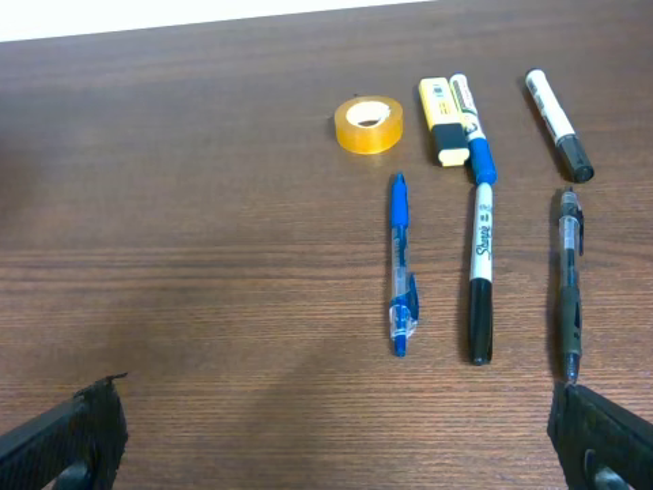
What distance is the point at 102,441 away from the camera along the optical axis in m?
0.087

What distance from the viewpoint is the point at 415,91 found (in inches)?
15.89

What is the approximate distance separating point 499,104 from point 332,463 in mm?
319

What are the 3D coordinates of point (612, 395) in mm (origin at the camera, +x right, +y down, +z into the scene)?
(138, 72, 206)

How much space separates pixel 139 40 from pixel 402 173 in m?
0.410

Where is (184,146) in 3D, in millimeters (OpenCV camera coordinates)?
(-122, -85, 384)

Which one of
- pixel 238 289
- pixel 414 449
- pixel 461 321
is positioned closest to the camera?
pixel 414 449

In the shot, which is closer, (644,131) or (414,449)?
(414,449)

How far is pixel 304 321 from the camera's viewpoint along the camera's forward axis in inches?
10.00

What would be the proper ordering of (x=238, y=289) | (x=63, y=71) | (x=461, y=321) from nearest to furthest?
(x=461, y=321) → (x=238, y=289) → (x=63, y=71)

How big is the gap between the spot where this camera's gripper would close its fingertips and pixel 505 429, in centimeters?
14.4

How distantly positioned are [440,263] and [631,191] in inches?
5.86

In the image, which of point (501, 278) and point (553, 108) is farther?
point (553, 108)

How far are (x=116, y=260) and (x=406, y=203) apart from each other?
0.199m

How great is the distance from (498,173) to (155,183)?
26.4cm

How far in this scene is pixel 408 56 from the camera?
449mm

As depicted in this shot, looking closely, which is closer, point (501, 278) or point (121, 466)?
point (121, 466)

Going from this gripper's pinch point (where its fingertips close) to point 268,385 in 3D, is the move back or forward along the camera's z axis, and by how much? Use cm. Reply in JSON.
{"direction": "forward", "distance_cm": 13.6}

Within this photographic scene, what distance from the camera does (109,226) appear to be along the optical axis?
326mm

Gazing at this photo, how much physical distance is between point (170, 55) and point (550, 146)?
1.366ft

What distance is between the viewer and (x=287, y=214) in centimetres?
31.4

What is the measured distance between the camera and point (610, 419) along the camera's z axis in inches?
2.91

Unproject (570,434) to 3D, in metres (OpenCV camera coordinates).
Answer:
(0.049, 0.038, 0.086)

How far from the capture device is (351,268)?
10.83 inches

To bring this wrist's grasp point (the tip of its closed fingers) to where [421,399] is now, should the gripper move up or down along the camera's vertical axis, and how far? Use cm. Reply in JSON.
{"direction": "down", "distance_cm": 4.2}

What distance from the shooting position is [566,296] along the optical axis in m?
0.234

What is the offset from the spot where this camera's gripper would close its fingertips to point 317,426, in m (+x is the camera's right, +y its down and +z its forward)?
(-0.007, 0.053, 0.119)
